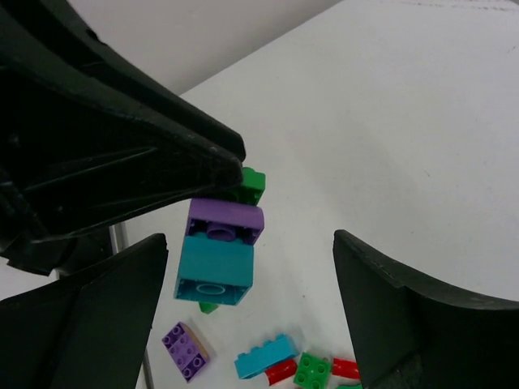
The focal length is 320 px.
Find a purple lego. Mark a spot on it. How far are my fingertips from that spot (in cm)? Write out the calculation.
Where the fingertips would meet: at (249, 238), depth ≈ 14.9 cm
Purple lego: at (186, 350), depth ≈ 37.4 cm
Ahead = object depth − fingertip depth = 37.4 − 14.9 = 22.5 cm
Right of the fingertips ≈ -8.2 cm
Down from the fingertips ≈ 16.1 cm
Straight-line distance = √(ahead² + right² + down²) = √(22.5² + (-8.2)² + 16.1²) = 28.9 cm
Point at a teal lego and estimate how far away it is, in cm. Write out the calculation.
Position in the image: (215, 275)
Opposite edges: (179, 264), (252, 275)
Size in the image = √((252 − 179)² + (275 − 264)²) = 74 px
Actual size ≈ 3.1 cm
Distance = focal length × actual size ÷ size in the image = 320 × 3.1 ÷ 74 = 13.4 cm
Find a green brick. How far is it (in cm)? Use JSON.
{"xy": [247, 194], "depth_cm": 14.7}
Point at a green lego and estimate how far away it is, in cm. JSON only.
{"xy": [312, 374], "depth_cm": 32.3}
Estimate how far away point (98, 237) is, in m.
0.497
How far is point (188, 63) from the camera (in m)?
0.629
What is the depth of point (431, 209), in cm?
37.7
